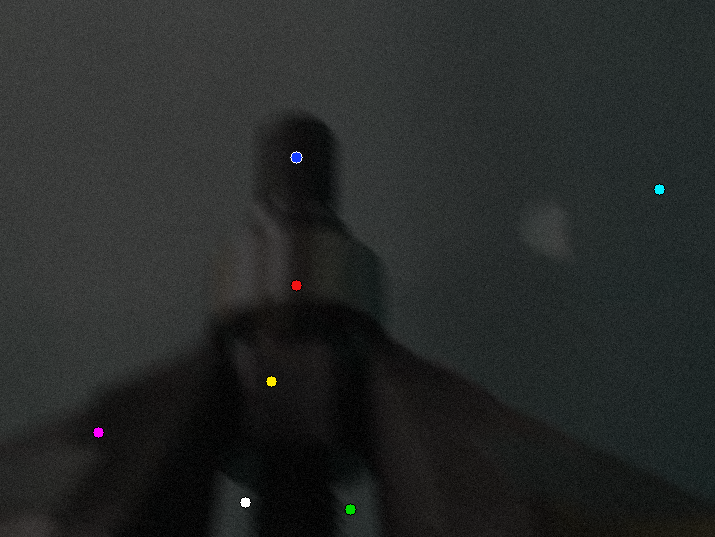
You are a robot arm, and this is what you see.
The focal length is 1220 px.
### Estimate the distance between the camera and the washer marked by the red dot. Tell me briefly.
Looks like 15.7 cm.

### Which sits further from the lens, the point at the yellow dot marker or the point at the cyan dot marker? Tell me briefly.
The point at the cyan dot marker.

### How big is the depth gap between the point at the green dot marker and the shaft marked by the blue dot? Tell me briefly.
Something like 8.9 cm.

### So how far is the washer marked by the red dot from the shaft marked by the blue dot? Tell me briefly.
2.2 cm

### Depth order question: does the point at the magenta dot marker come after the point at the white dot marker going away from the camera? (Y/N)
N.

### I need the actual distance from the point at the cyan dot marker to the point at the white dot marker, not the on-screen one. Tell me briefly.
About 12.5 cm.

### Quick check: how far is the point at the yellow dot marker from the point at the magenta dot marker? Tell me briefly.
Straight line: 4.5 cm.

